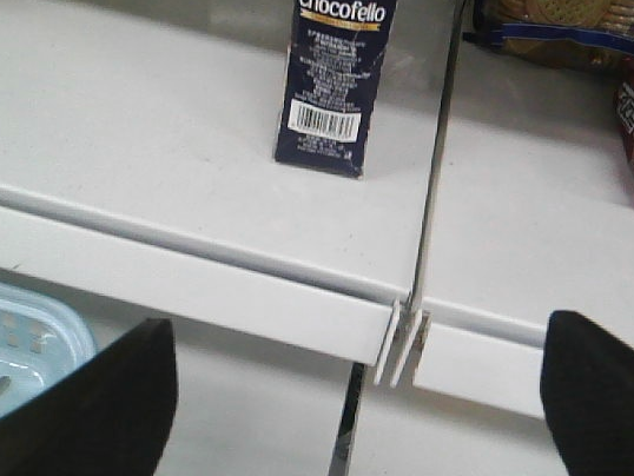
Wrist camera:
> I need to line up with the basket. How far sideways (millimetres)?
210 mm left.
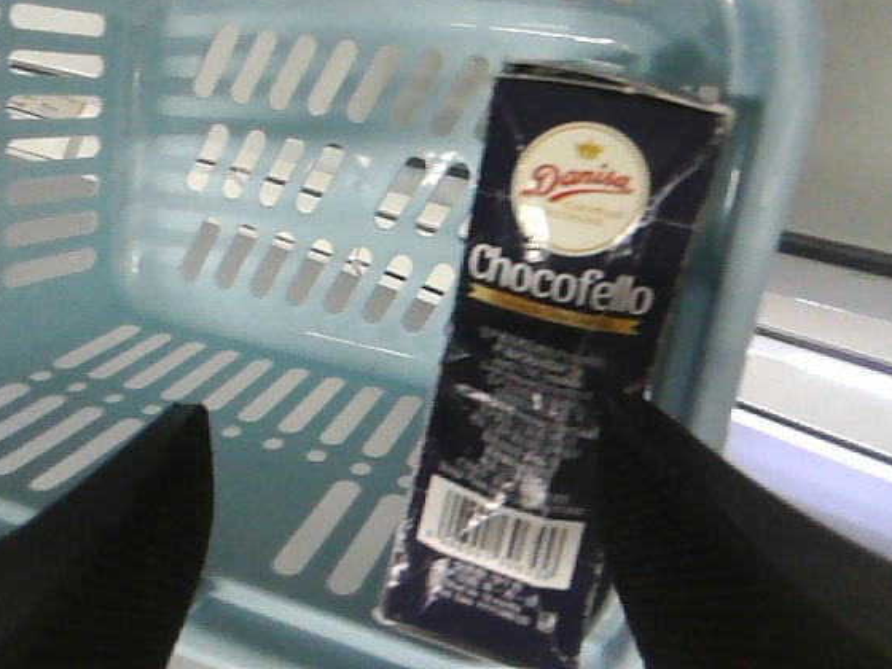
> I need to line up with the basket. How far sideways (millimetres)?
92 mm left.
